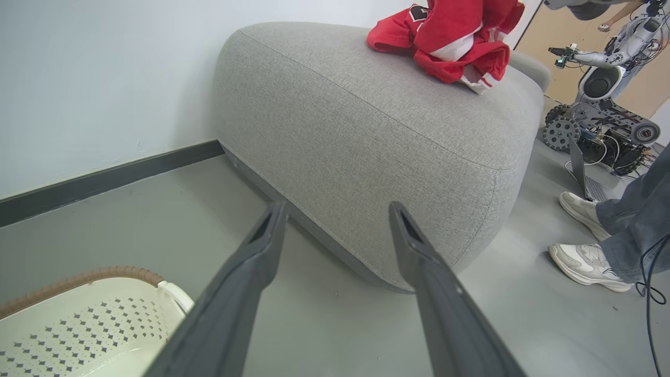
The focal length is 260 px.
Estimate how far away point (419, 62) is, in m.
0.388
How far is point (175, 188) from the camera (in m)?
0.545
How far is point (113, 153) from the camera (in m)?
0.473
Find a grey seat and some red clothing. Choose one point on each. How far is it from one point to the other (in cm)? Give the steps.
Grey seat: at (367, 126), depth: about 33.3 cm
Red clothing: at (445, 36), depth: about 35.6 cm
Offset in the image plane: about 17.9 cm
Depth offset = 35.6 - 33.3 = 2.3 cm
Total distance = sqrt(offset in the image plane^2 + depth offset^2) = sqrt(17.9^2 + 2.3^2) = 18.0 cm
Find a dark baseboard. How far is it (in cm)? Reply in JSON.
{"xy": [104, 181], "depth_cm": 48.1}
